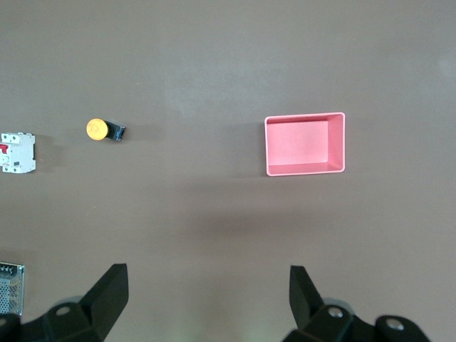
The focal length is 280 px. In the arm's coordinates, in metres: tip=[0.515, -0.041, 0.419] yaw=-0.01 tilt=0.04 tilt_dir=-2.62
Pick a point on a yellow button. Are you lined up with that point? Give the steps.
Yellow button: pixel (97, 127)
Going straight down, the gripper lands at: (229, 173)
Error right in the image ≈ -0.237 m
Error up in the image ≈ 0.096 m
Image right, in the arm's axes = (cos(yaw), sin(yaw)) = (cos(-0.01), sin(-0.01)) = (1.000, -0.010)
Image up, in the arm's axes = (-sin(yaw), cos(yaw)) = (0.010, 1.000)
Move = error right * image right + error up * image up = -0.237 * (1.000, -0.010) + 0.096 * (0.010, 1.000) = (-0.236, 0.098) m
Target = tip + move = (0.515, -0.041) + (-0.236, 0.098) = (0.279, 0.057) m
Distance to move = sqrt((-0.236)^2 + 0.098^2) = 0.256 m
Lined up (within 0.02 m)? 0.256 >= 0.02, so no
